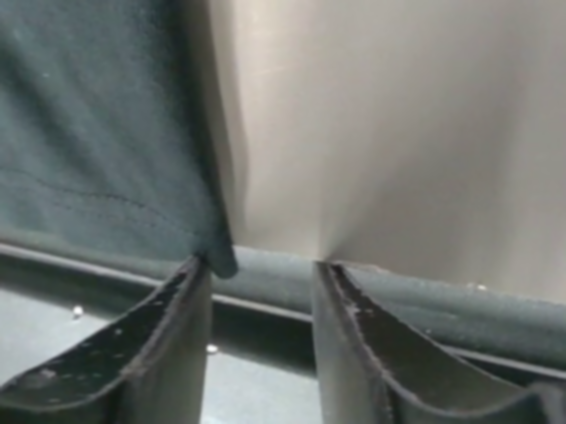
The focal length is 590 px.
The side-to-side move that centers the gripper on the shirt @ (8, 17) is 53 millimeters to the left.
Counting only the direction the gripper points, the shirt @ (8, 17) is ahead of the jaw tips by 27 millimeters.
